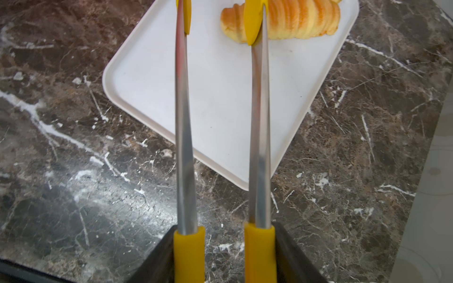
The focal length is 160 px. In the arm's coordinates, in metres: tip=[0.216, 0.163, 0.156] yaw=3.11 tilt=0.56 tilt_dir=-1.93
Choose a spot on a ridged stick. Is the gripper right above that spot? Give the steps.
Ridged stick: at (299, 22)
Spot straight below the gripper: (207, 183)
Error right in the image ≈ 0.135 m
Error up in the image ≈ 0.234 m
Image right, in the arm's axes = (cos(yaw), sin(yaw)) = (cos(3.11), sin(3.11)) = (-1.000, 0.032)
Image up, in the arm's axes = (-sin(yaw), cos(yaw)) = (-0.032, -1.000)
Move = error right × image right + error up × image up = 0.135 × (-1.000, 0.032) + 0.234 × (-0.032, -1.000) = (-0.142, -0.230) m
Goal = tip + move = (0.216, 0.163) + (-0.142, -0.230) = (0.074, -0.067) m
Length of the move = √((-0.142)² + (-0.230)²) = 0.270 m
Lined up (within 0.02 m)? 0.270 ≥ 0.02, so no
